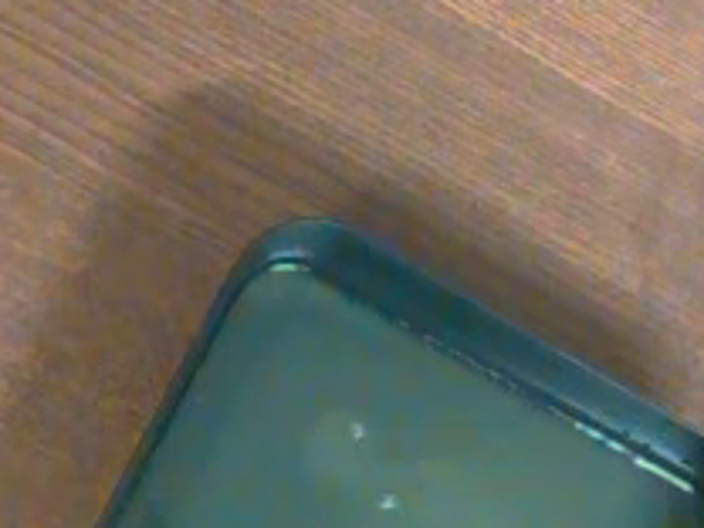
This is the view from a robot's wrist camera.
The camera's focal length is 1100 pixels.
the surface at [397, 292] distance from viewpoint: 32.5cm
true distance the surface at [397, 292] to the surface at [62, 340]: 9.9cm
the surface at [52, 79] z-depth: 32.8cm
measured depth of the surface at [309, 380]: 33.0cm
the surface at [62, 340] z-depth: 31.6cm
